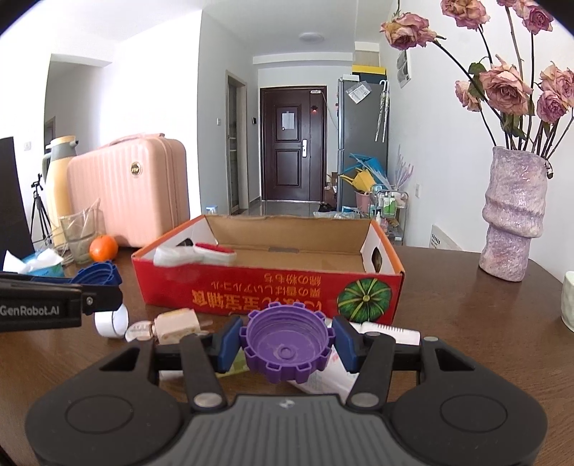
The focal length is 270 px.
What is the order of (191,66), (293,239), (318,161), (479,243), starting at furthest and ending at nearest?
(318,161) > (191,66) > (479,243) > (293,239)

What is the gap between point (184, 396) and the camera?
19.7 cm

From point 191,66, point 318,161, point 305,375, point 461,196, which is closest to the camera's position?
point 305,375

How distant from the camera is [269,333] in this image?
5.52 inches

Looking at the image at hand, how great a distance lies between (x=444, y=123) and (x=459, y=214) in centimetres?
51.8

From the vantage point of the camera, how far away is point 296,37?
2873 millimetres

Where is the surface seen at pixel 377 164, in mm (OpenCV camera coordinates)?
(846, -894, 2318)

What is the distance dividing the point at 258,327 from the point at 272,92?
4.945 meters

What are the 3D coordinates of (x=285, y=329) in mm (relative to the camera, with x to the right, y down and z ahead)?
(-1, 39, 144)

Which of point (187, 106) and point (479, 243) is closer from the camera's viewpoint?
point (479, 243)

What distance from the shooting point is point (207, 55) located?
7.443 feet

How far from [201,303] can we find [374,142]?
113.79 inches

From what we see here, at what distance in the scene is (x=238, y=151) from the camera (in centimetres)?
382.0

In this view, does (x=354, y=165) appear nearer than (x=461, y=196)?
No

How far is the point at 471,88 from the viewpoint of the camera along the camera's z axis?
0.282 metres

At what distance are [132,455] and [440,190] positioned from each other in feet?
4.989

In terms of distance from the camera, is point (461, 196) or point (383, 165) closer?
point (461, 196)

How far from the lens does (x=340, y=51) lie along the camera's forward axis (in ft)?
10.790

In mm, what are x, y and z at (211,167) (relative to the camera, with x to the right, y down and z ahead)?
(-897, -1082, 2952)

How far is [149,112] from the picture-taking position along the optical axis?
2407mm

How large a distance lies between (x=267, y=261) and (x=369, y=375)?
40.5 cm

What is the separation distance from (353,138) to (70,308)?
303.4 centimetres

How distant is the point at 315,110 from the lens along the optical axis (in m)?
4.098
